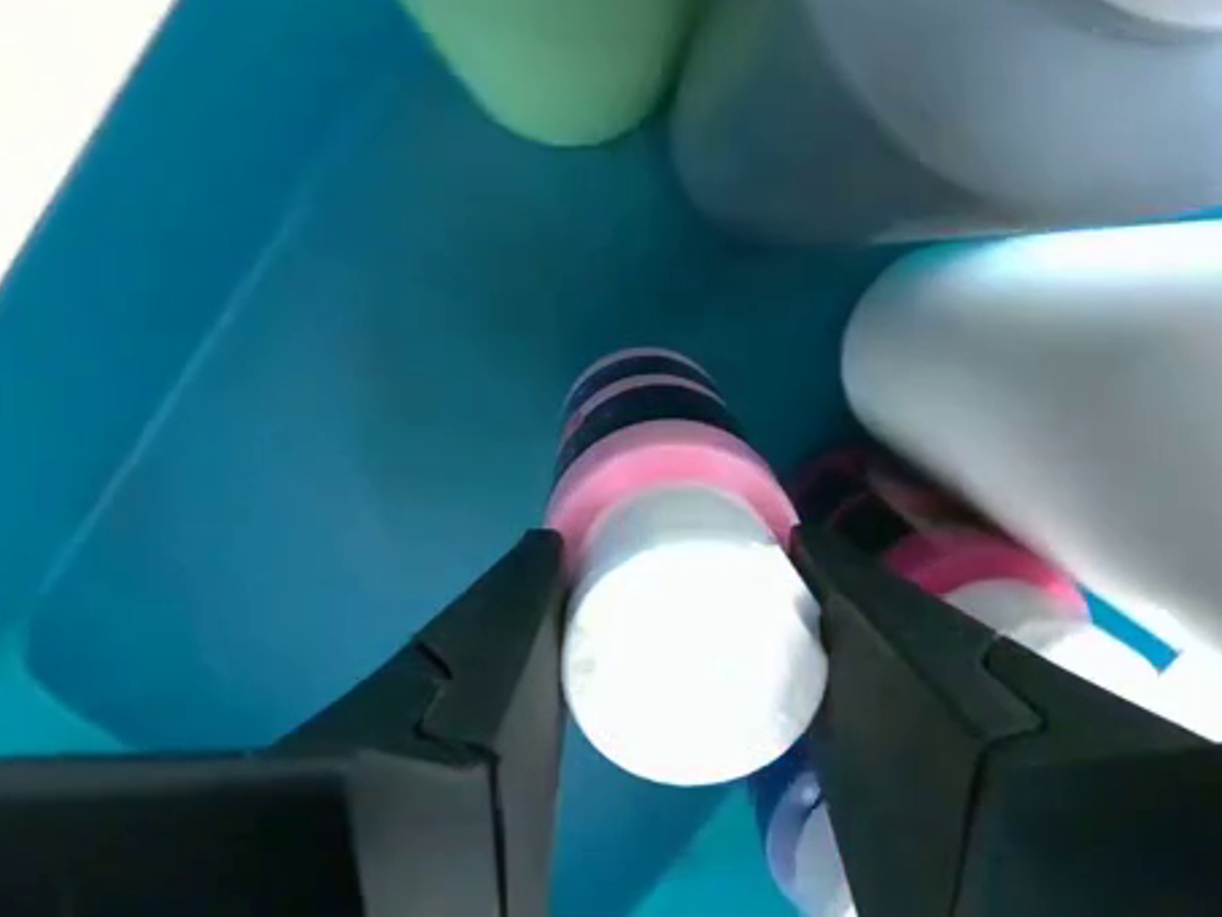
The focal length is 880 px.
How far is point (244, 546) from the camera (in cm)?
20.8
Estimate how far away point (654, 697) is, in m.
0.084
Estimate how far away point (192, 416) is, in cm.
20.3
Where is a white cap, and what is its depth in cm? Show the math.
Position in the image: (691, 632)
Endpoints: (567, 635), (818, 635)
Size in the image = 818 - 567 = 251 px
True size ≈ 2.4 cm
Distance = focal length * true size / size in the image = 880 * 2.4 / 251 = 8.4 cm
